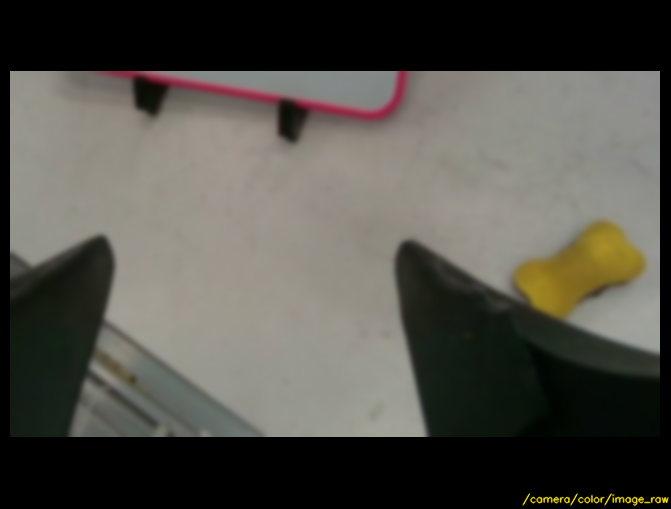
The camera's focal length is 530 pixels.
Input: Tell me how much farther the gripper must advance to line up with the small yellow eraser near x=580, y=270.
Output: 9.0 cm
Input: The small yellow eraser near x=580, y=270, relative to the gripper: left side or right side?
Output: Right
